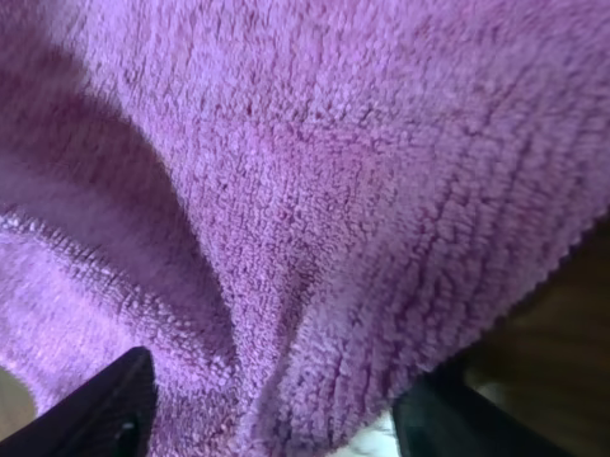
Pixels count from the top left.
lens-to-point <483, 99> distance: 0.088 meters
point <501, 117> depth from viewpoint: 0.086 meters
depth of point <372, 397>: 0.095 meters
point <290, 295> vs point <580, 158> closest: point <580, 158>
